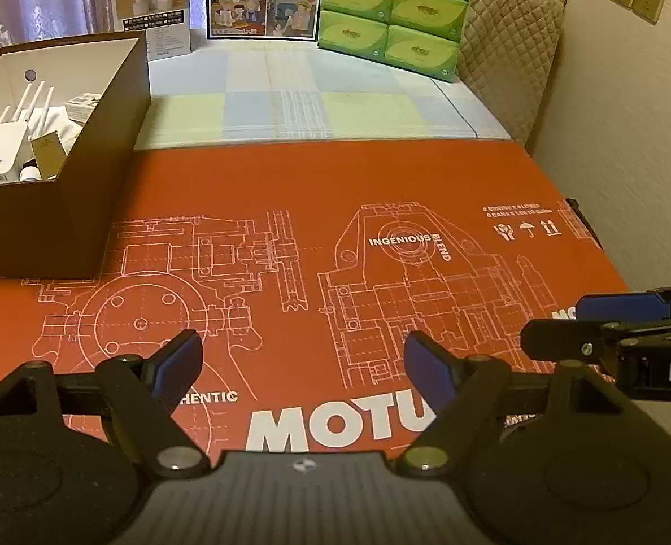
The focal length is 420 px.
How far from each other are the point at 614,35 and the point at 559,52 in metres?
0.205

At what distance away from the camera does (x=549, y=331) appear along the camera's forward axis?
0.802 ft

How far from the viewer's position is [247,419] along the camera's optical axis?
0.956 ft

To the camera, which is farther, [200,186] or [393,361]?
[200,186]

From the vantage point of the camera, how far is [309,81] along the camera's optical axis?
0.639 metres

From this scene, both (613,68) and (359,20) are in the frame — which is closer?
(359,20)

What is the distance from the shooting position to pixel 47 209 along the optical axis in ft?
0.895

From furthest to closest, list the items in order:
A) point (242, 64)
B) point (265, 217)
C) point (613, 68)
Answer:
1. point (613, 68)
2. point (242, 64)
3. point (265, 217)

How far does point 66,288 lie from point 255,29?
634mm

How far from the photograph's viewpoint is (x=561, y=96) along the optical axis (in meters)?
0.986

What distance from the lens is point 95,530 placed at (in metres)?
0.042

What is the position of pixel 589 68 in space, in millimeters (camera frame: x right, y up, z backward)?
(681, 510, -863)

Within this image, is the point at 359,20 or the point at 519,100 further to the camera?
the point at 519,100

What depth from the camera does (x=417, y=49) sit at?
0.672m

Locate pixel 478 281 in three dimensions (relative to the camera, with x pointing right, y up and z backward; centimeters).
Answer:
(14.3, -1.1, -40.7)

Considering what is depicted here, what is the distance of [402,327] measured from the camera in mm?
363

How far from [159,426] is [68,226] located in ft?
0.967

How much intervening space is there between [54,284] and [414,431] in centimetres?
34.1

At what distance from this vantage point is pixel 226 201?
438mm

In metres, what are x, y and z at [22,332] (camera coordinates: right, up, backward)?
(-0.273, -0.060, -0.295)

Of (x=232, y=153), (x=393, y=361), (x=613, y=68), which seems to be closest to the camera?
(x=393, y=361)

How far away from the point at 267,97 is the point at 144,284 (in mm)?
367

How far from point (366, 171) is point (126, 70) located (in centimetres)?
31.5
